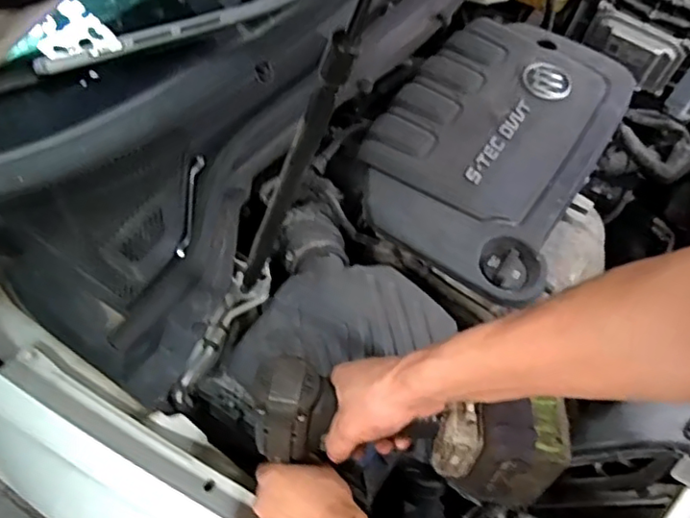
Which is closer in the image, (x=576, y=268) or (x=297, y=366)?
(x=297, y=366)

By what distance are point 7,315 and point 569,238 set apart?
873 millimetres

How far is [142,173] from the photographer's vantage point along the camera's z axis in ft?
2.426

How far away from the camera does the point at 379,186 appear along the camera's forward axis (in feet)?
2.759

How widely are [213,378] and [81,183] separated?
283 mm

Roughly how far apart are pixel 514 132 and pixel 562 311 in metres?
0.541

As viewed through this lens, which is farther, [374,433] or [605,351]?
[374,433]

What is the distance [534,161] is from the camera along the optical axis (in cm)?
88.2

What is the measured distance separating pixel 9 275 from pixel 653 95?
113.1cm

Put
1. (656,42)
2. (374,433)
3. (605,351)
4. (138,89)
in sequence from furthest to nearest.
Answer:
1. (656,42)
2. (138,89)
3. (374,433)
4. (605,351)

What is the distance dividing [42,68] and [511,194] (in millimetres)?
621

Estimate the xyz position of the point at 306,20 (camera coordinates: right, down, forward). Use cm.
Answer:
(-5.6, -33.3, 86.9)

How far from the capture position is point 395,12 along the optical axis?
92.7 centimetres

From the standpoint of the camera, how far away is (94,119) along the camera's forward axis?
29.83 inches

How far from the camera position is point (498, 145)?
88.5 cm

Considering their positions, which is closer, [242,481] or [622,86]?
[242,481]

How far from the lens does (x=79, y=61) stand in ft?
2.439

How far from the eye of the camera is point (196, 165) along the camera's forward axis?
74.7 cm

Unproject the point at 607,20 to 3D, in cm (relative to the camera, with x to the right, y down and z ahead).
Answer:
(46.9, -42.5, 113.7)

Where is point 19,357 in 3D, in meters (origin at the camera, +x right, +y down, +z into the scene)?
(-0.364, 0.109, 0.651)

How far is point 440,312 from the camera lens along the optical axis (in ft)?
2.436

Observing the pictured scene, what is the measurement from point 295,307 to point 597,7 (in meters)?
0.855

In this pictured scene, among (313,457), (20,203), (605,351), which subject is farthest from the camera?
(20,203)
